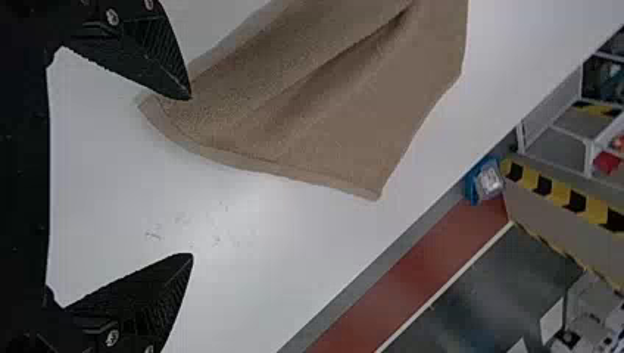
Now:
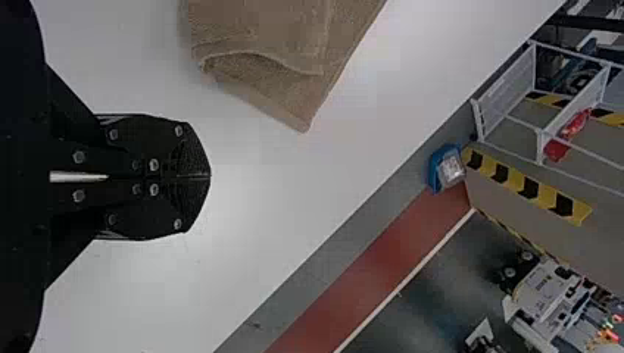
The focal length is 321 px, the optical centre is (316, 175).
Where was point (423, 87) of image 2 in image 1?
[490, 100]
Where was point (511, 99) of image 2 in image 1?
[556, 109]
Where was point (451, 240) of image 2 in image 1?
[486, 254]
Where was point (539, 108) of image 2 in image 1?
[587, 117]
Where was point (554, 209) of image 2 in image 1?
[604, 225]
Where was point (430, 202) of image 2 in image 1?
[466, 214]
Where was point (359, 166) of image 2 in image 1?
[424, 178]
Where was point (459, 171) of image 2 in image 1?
[498, 183]
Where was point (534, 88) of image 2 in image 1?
[581, 97]
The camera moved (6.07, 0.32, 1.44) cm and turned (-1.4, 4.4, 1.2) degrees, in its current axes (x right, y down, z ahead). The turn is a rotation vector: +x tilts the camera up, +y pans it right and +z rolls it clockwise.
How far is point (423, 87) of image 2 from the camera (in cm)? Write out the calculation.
Same point in image 1: (490, 100)
Lens distortion: small
Without the rotation = (490, 100) rotated by (1.4, -4.4, -1.2) degrees = (459, 91)
Parallax in x = 459 − 423 = 36 px
Pixels from centre = 459 − 316 = 143 px
Depth = (focal length × move right − pixels from centre × move ahead) / parallax = (321 × 6.07 − 143 × 1.44) / 36 = (1948.47 − 205.92) / 36 = 1742.55 / 36 = 48.4 cm
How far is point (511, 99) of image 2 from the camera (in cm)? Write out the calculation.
Same point in image 1: (556, 109)
Lens distortion: small
Without the rotation = (556, 109) rotated by (1.4, -4.4, -1.2) degrees = (519, 100)
Parallax in x = 519 − 511 = 8 px, too small to triangulate
Estimated depth ≈ 212.2 cm
